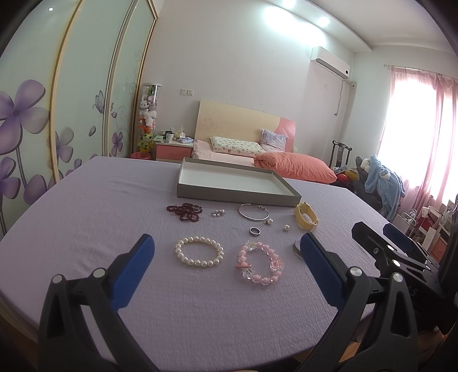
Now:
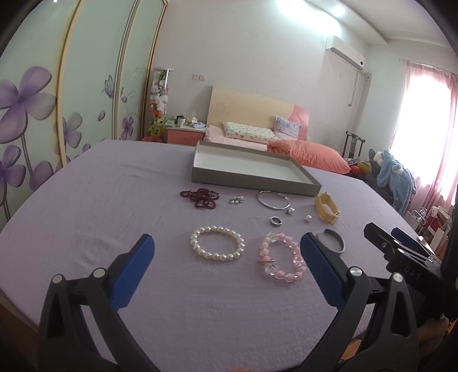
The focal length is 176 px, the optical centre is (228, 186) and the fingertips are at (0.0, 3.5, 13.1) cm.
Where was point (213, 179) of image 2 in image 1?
[197, 194]
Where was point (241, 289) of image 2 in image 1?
[220, 291]
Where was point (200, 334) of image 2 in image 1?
[184, 330]
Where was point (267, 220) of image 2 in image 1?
[246, 230]
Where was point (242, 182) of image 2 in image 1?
[224, 196]
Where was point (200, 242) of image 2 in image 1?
[184, 251]
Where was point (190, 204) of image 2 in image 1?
[175, 218]
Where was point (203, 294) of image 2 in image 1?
[186, 295]
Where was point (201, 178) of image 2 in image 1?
[186, 194]
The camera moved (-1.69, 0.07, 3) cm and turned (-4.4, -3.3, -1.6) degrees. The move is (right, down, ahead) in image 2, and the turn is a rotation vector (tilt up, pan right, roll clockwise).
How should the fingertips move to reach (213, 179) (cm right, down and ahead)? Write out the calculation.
Same point in image 1: (197, 194)
Lens distortion: small
Corrected for the turn = (197, 194) rotated by (4.4, 3.3, 1.6) degrees = (207, 180)
Disparity in x = 207 - 213 = -6 px, too small to triangulate
Depth by eye: about 37.0 cm
Right of the camera = (x - centre x) * depth / focal length = (213 - 228) * 37.0 / 176 = -3.2 cm
Down from the camera = (y - centre y) * depth / focal length = (179 - 186) * 37.0 / 176 = -1.5 cm
From the fingertips = (right, down, depth) - fingertips = (-3.2, -1.5, 37.0) - (0.0, 3.5, 13.1) = (-3.2, -5.0, 23.9) cm
Is that point where the fingertips would close? no
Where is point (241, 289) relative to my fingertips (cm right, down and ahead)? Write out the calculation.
Same point in image 1: (220, 291)
Lens distortion: too large to triangulate
Depth by eye: about 18.0 cm
Right of the camera: about 1.5 cm
Down from the camera: about 11.9 cm
From the fingertips = (right, down, depth) - fingertips = (1.5, 11.9, 18.0) - (0.0, 3.5, 13.1) = (1.5, 8.4, 4.9) cm
Is that point where the fingertips would close? no
